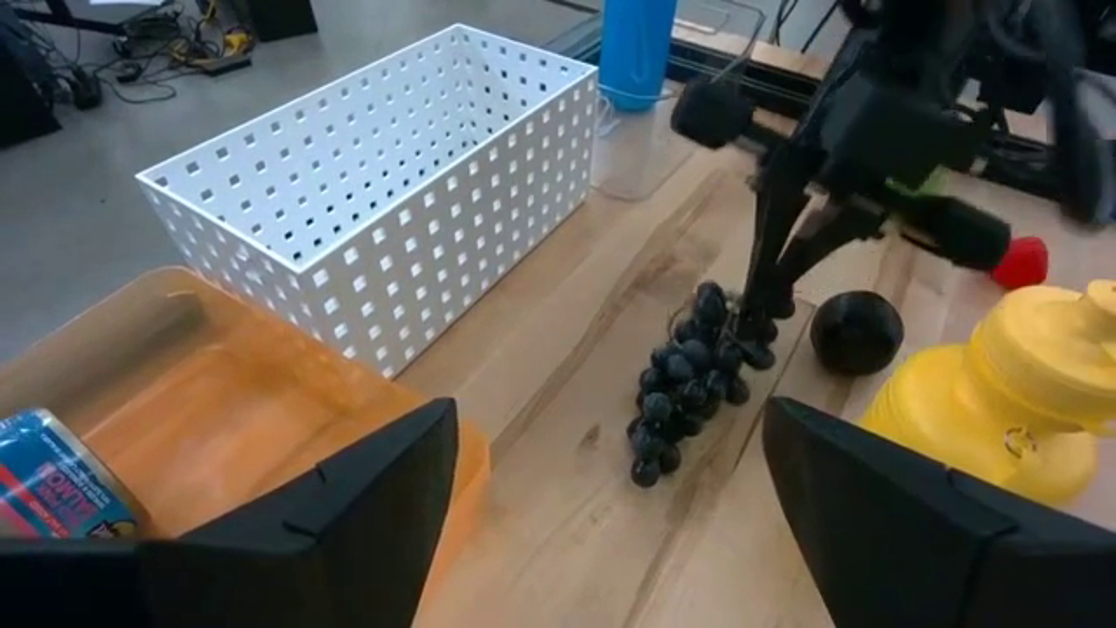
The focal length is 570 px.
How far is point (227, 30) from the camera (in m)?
2.689
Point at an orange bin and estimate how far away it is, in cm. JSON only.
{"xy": [211, 402], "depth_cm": 35.9}
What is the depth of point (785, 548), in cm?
31.1
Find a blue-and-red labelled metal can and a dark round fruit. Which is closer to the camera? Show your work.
Blue-and-red labelled metal can: pixel (63, 498), depth ≈ 25.2 cm
Dark round fruit: pixel (858, 323), depth ≈ 36.7 cm
Depths: 25.2 < 36.7
Closer to the camera: blue-and-red labelled metal can
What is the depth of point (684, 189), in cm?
53.4
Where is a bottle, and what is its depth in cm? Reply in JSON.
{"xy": [998, 403], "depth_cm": 19.0}
